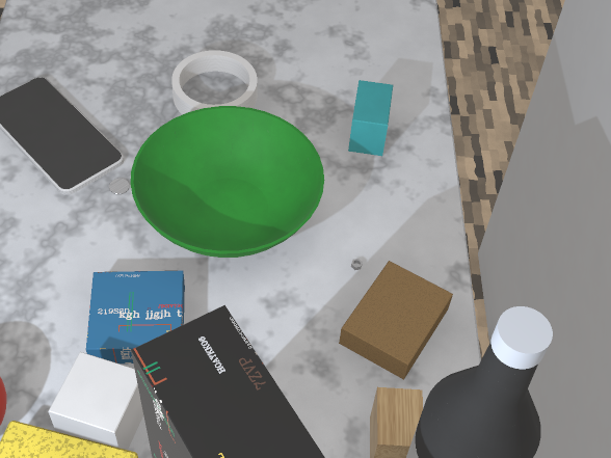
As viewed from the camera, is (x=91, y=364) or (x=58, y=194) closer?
(x=91, y=364)

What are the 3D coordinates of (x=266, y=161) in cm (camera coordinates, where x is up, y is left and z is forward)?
(6.9, 4.0, 94.6)

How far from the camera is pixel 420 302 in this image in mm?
838

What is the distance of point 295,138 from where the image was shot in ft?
3.034

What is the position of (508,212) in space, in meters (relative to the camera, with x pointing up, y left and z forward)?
(0.029, -0.352, 1.611)

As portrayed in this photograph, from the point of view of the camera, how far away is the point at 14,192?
92.6 centimetres

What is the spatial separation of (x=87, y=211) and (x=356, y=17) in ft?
1.354

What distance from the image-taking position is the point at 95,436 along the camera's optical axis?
0.737m

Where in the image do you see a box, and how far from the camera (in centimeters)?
(395, 319), 82.6 centimeters

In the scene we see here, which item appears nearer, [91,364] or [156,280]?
[91,364]

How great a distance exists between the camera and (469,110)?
2074mm

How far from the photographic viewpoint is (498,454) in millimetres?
565

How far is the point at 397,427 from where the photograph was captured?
0.734 metres

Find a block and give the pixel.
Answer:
(393, 427)

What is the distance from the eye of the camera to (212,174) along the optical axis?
3.104 ft

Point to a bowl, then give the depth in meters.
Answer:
[227, 181], 0.944 meters

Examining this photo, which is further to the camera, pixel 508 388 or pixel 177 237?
pixel 177 237

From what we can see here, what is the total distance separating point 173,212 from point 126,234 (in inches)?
1.96

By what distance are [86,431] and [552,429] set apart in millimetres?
801

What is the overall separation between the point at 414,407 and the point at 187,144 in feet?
1.189
